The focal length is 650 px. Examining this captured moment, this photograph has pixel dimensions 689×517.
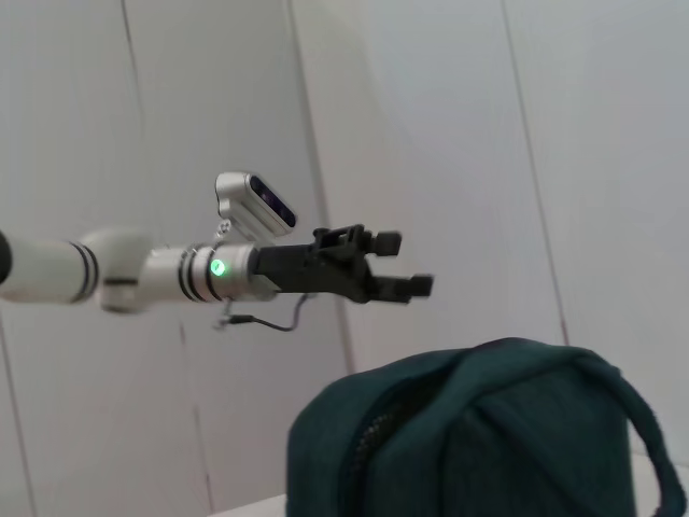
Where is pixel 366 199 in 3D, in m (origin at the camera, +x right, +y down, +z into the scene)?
(0.029, -0.118, 1.264)

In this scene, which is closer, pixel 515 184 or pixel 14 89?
pixel 515 184

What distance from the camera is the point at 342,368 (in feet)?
5.146

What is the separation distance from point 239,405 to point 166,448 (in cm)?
17.8

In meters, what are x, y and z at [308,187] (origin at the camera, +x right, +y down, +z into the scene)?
(-0.104, -0.173, 1.551)

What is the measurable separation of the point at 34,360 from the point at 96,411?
0.162m

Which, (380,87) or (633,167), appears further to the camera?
(380,87)

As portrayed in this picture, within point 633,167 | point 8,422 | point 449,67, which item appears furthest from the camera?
point 8,422

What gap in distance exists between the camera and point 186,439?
1428 mm

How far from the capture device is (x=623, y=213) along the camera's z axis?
0.667 metres

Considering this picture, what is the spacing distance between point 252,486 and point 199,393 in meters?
0.250

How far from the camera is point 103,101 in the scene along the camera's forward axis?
140.1 cm

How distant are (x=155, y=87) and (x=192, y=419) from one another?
73.0 cm

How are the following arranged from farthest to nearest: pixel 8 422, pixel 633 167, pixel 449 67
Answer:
pixel 8 422 > pixel 449 67 > pixel 633 167

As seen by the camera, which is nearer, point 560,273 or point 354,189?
point 560,273

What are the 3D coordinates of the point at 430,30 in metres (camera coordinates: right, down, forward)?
(0.110, -0.324, 0.926)

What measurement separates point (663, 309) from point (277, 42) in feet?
3.717

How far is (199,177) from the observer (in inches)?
58.07

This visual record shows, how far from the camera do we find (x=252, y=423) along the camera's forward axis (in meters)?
1.498

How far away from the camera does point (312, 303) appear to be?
1.550 meters

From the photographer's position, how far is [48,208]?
1384 millimetres

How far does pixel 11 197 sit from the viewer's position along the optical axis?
1.364 m

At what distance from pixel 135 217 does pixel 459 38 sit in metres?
0.856
